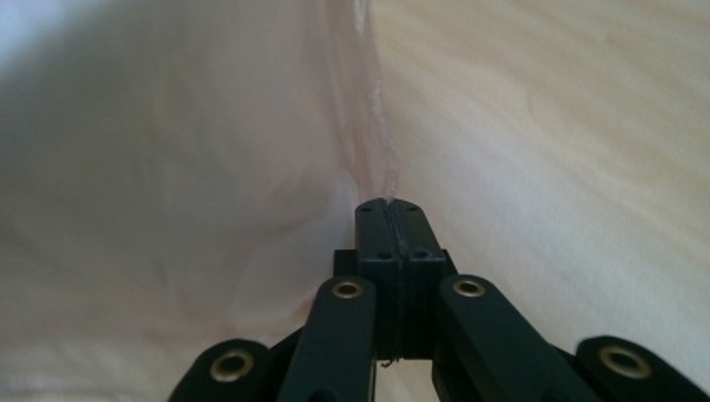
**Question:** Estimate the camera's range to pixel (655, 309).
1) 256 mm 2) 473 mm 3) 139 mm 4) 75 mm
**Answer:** 3) 139 mm

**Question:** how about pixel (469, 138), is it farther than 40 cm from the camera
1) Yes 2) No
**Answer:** 2) No

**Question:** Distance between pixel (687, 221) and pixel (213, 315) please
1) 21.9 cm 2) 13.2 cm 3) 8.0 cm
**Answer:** 1) 21.9 cm

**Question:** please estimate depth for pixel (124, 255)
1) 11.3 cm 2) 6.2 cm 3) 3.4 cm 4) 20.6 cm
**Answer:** 4) 20.6 cm

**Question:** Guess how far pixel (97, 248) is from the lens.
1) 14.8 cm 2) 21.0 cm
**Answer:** 2) 21.0 cm

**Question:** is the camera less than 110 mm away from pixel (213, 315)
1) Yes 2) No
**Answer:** 2) No

